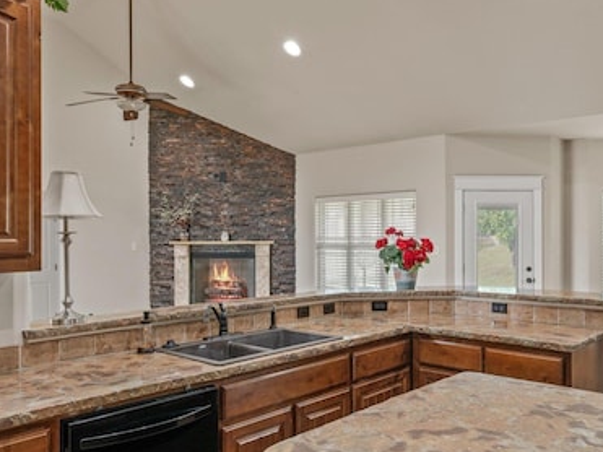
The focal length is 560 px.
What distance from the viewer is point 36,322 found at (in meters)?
2.80

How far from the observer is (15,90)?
225 cm

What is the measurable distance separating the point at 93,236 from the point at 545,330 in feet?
18.5

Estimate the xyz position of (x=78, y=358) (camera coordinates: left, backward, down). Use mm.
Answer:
(1031, -2723, 620)

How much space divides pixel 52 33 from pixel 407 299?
5.52 m

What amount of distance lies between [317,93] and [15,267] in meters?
4.50

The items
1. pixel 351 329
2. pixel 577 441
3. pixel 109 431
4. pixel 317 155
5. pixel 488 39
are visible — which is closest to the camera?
pixel 577 441

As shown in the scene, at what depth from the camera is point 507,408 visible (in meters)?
1.75

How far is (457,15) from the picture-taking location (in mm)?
4459

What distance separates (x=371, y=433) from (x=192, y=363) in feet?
4.07

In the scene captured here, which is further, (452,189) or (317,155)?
(317,155)

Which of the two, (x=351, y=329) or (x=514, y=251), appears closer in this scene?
(x=351, y=329)

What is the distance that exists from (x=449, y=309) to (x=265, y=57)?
3359 millimetres

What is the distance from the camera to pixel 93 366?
258 centimetres

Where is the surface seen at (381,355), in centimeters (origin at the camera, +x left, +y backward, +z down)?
(-48, -329, 76)

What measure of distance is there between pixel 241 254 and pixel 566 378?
582cm

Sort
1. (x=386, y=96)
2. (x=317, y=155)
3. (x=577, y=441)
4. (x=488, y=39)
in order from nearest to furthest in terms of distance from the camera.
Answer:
(x=577, y=441) → (x=488, y=39) → (x=386, y=96) → (x=317, y=155)

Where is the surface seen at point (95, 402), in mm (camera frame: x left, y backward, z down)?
(750, -2130, 648)

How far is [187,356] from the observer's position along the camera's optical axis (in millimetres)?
2745

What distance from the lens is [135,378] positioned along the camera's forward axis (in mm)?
2361

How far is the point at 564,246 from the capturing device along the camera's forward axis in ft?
23.1

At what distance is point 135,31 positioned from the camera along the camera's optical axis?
21.1 feet
